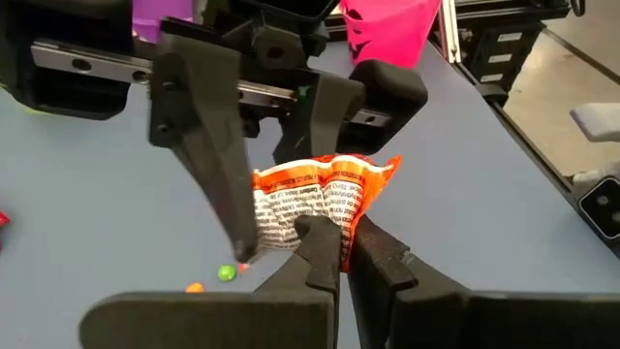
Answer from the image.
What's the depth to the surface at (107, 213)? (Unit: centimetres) around 32.7 centimetres
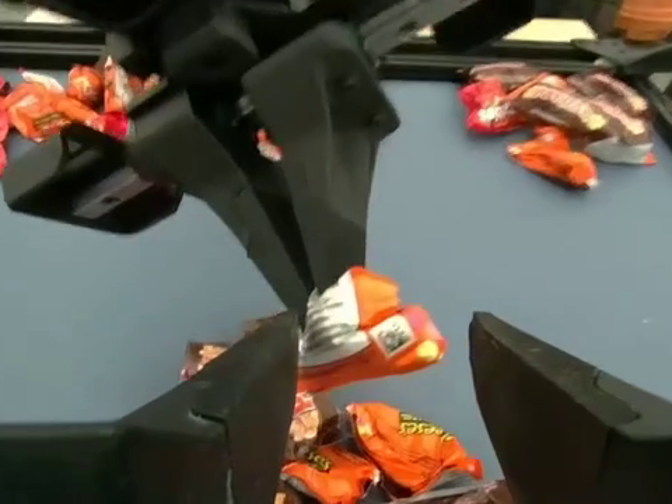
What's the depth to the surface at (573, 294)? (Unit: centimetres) around 31.0 centimetres
